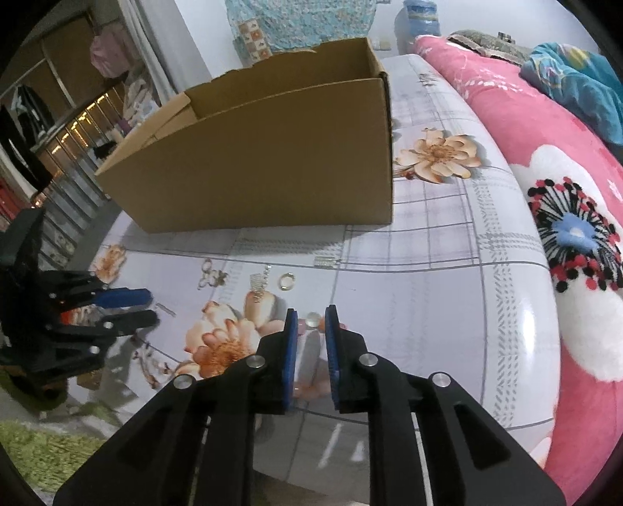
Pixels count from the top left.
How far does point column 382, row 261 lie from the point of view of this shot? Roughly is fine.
about 16 cm
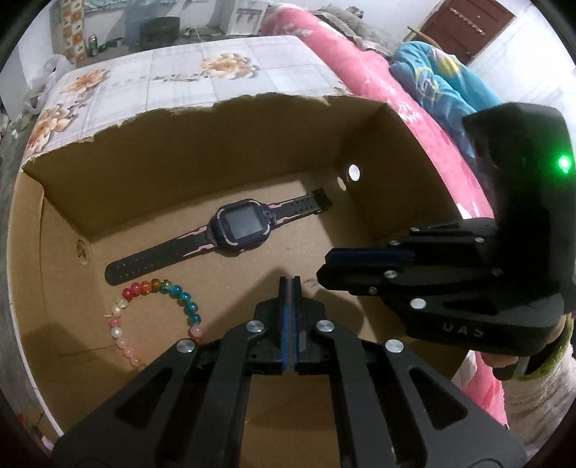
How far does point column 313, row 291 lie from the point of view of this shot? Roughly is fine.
about 20 cm
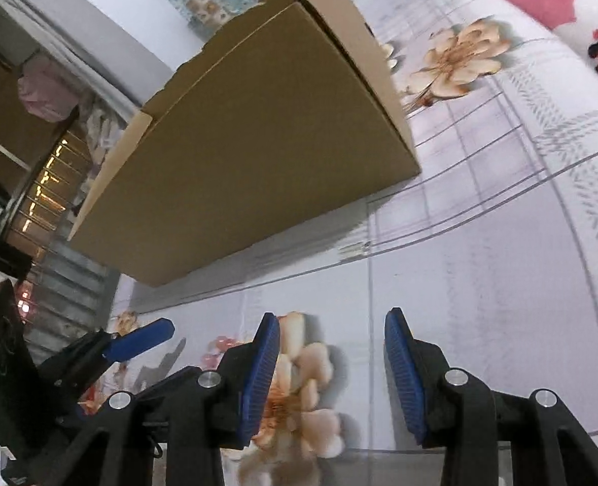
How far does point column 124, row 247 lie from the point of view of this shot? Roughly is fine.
about 24 cm
